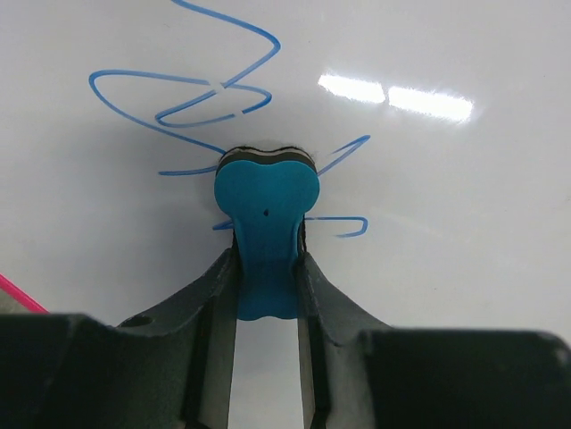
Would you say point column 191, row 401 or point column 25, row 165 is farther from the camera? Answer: Point column 25, row 165
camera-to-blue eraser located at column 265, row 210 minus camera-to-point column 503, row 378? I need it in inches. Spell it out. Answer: Four inches
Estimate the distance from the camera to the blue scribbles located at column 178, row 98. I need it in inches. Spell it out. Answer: Five inches
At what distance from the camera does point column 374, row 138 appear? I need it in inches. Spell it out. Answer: Five inches
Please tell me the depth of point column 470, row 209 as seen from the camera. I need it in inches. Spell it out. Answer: Six inches
